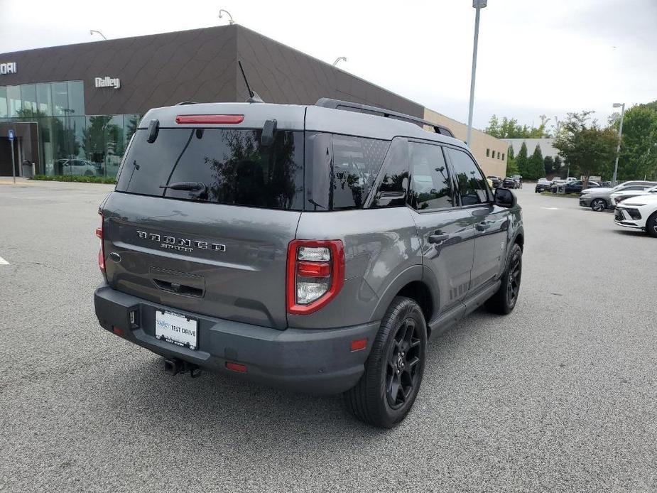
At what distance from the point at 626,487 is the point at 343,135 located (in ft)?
7.58

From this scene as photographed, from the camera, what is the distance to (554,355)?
4.31 m

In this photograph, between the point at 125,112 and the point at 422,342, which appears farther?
the point at 125,112

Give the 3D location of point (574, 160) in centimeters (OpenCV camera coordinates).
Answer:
(1887, -663, 3806)

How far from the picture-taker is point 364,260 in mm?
2568

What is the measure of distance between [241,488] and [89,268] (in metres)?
5.39

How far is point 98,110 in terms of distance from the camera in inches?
1242

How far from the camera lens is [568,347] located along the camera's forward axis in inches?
179

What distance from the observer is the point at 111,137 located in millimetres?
31203

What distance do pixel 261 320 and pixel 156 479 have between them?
3.02 ft

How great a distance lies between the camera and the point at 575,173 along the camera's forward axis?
132 feet

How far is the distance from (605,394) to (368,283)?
2177 millimetres

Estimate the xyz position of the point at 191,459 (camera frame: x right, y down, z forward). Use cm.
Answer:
(-72, 112, 260)

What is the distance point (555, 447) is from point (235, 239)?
2155mm

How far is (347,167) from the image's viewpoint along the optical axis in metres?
2.69

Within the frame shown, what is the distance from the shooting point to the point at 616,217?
577 inches

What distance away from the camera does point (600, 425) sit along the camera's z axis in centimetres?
310

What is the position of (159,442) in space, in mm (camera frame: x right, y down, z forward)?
(-939, 1087, 2754)

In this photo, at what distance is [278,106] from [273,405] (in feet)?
6.14

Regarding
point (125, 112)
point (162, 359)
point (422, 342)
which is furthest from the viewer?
point (125, 112)

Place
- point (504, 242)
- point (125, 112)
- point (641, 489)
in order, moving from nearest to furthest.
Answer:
point (641, 489) < point (504, 242) < point (125, 112)

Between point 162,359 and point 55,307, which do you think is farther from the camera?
point 55,307

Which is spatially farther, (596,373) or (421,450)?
(596,373)
